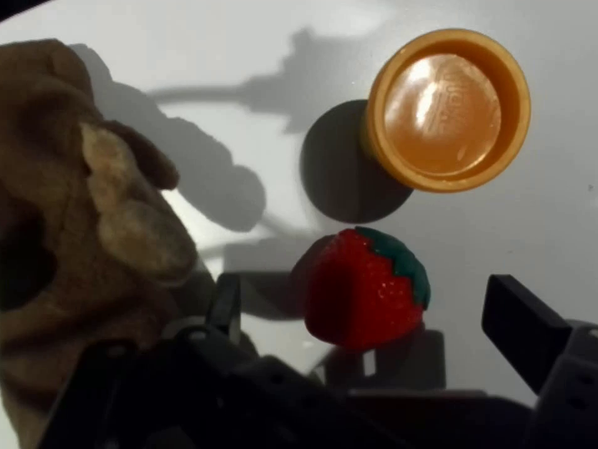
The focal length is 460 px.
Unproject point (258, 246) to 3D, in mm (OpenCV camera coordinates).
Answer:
(-18, 10, 202)

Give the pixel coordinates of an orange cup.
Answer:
(444, 115)

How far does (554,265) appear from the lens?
21.2 cm

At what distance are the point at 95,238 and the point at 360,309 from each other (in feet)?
0.311

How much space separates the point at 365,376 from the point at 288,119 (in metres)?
0.121

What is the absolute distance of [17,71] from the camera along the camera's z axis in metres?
0.157

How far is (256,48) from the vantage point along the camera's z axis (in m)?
0.195

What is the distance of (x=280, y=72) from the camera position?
19.6 centimetres

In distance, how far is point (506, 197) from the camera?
0.208 metres

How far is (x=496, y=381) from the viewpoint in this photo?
215 mm

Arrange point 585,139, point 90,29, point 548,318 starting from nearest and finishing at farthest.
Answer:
point 548,318
point 90,29
point 585,139

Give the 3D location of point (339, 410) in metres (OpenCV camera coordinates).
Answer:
(0.007, 0.033, 0.082)

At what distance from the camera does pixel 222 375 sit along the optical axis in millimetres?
94

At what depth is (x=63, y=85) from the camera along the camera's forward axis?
0.146 meters

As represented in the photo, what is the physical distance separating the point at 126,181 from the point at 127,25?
0.103m

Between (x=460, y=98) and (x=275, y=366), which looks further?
(x=460, y=98)

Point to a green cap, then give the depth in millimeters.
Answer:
(410, 265), 169 millimeters

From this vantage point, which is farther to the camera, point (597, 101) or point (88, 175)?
point (597, 101)
